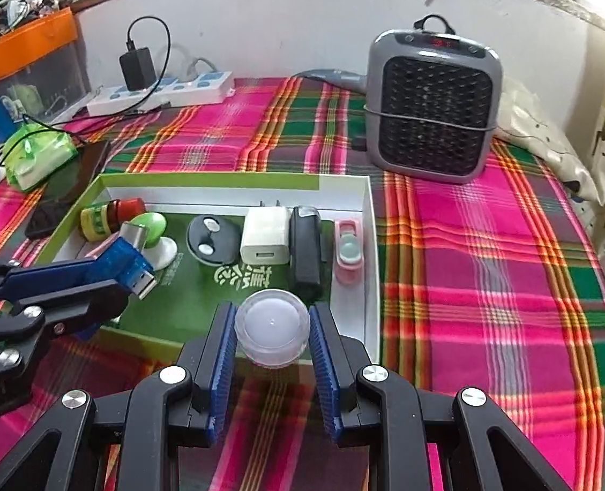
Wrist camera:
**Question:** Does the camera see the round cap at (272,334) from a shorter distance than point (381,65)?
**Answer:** yes

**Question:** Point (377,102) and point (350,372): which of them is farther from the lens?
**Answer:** point (377,102)

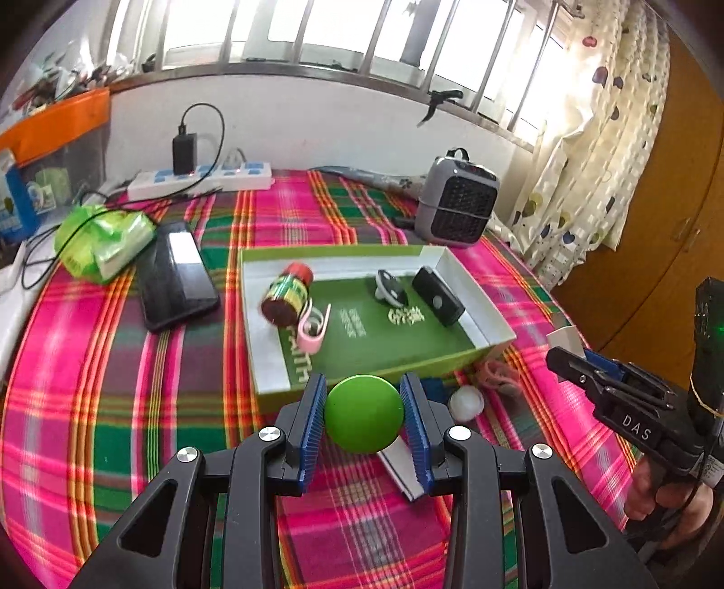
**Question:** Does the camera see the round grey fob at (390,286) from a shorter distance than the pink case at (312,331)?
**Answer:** no

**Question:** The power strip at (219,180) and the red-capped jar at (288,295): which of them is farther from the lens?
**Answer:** power strip

